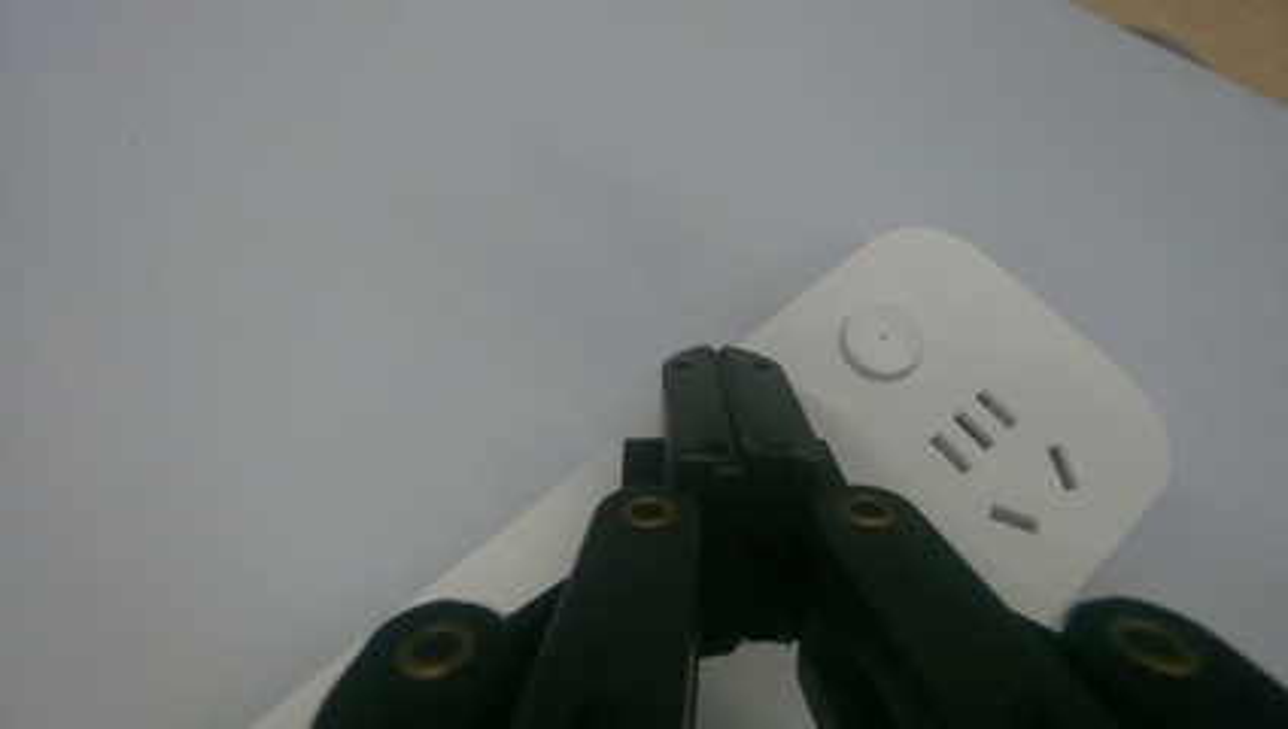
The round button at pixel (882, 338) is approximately 14 mm in width.
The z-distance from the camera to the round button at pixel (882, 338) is 119 mm.
